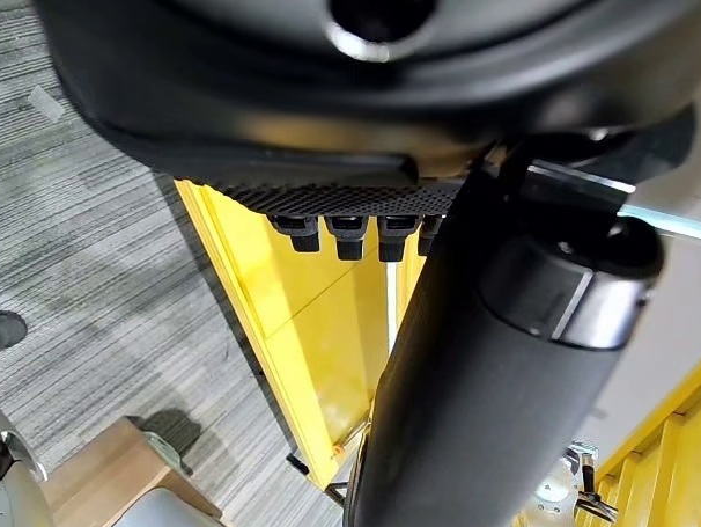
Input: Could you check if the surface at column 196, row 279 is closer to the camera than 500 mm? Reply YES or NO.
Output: NO
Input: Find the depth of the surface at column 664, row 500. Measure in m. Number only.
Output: 0.521
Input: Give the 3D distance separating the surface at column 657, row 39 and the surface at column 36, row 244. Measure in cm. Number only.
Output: 70.0
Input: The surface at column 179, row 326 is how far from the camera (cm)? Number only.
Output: 74.1
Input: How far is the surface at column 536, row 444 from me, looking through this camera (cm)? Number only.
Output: 5.9
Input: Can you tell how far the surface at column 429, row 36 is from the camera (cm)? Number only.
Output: 3.8
